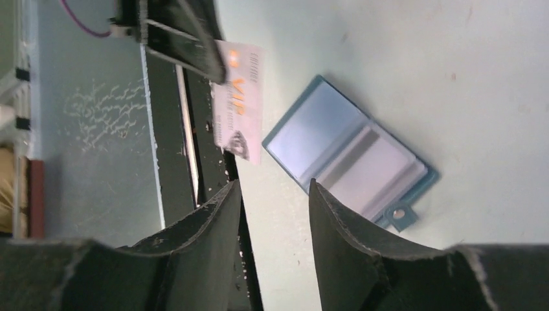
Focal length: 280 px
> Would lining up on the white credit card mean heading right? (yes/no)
No.
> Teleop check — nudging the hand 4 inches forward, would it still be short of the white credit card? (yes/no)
No.
